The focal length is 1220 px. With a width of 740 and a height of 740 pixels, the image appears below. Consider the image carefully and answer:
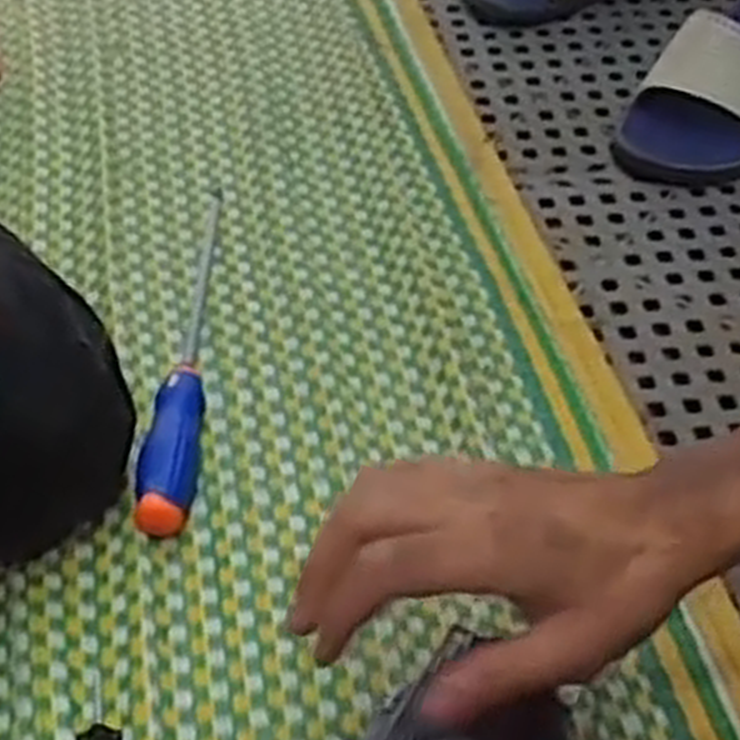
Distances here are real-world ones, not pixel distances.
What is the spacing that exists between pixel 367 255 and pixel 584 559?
0.389 m

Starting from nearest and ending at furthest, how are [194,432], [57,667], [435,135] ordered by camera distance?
[57,667]
[194,432]
[435,135]

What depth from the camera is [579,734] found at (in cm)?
56.8

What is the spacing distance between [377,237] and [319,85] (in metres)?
0.176

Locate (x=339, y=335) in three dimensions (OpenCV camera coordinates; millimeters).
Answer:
(-19, -21, 755)

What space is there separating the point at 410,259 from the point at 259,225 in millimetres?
109

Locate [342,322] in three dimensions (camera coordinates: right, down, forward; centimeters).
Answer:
(-1.7, -2.9, 76.2)

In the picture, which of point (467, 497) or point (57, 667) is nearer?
point (467, 497)

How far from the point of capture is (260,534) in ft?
2.169

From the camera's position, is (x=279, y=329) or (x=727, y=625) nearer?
(x=727, y=625)

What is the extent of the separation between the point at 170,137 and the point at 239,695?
17.84 inches

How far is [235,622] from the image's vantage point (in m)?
0.623

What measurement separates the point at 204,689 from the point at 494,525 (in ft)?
0.713

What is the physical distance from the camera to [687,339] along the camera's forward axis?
29.82 inches

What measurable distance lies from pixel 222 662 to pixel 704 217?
0.449 meters

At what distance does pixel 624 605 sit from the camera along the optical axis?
460 millimetres

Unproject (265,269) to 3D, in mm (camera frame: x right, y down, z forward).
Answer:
(-67, -65, 795)

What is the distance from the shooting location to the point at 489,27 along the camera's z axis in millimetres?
979

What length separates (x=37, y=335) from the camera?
2.028 feet

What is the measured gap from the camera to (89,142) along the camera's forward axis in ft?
2.893

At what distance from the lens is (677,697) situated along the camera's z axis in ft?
1.930

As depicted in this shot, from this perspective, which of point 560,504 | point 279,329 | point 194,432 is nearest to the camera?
point 560,504

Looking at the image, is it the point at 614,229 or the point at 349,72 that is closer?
the point at 614,229
